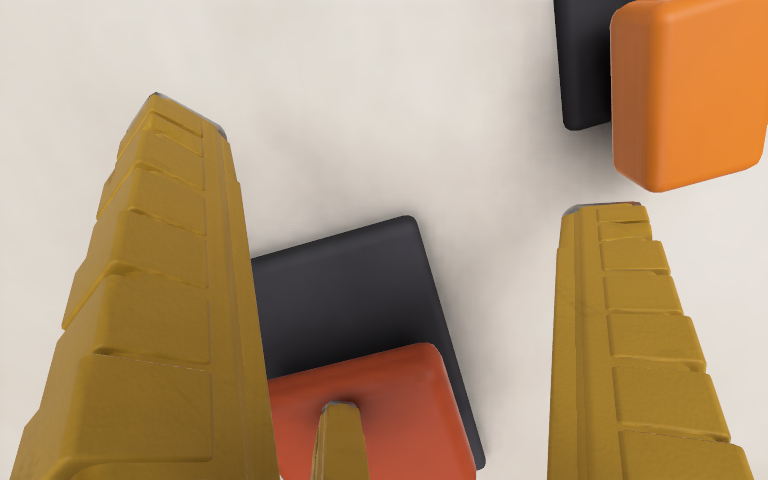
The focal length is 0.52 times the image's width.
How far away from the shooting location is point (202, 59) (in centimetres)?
14.3

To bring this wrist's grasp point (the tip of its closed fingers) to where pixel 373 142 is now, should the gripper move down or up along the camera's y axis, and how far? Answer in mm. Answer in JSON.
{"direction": "up", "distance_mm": 50}

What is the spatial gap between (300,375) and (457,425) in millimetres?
72

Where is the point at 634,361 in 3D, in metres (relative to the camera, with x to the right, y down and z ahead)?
(0.044, 0.021, 0.072)

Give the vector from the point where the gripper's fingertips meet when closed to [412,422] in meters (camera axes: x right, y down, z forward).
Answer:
(0.014, 0.065, 0.036)

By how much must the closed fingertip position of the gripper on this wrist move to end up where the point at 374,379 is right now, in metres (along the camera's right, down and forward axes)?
(-0.002, 0.044, 0.028)

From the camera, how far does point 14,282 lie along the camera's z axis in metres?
0.185

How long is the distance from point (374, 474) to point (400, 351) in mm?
65

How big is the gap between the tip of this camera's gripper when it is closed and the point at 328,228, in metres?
0.050

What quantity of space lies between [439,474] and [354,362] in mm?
71

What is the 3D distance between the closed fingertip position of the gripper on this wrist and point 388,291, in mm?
49

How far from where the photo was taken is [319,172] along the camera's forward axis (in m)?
0.165

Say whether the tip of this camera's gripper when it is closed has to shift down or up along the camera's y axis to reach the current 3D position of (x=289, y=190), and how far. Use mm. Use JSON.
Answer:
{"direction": "up", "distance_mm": 32}

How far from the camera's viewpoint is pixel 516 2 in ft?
0.453

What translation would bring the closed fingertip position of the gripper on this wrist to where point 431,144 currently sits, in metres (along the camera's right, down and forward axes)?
(0.021, -0.049, 0.026)

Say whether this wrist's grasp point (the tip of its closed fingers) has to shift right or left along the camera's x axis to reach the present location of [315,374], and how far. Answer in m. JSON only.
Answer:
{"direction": "left", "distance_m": 0.027}

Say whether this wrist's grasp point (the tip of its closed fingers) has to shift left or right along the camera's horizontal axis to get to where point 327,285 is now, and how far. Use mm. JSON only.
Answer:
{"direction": "left", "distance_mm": 23}

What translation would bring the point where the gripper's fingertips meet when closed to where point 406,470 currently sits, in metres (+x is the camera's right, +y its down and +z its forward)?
(0.012, 0.094, 0.052)

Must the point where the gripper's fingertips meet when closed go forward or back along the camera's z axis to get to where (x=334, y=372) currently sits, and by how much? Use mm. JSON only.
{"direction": "forward", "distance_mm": 36}

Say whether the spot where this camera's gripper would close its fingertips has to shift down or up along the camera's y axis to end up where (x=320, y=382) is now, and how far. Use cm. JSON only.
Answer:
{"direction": "down", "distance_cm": 4.8}
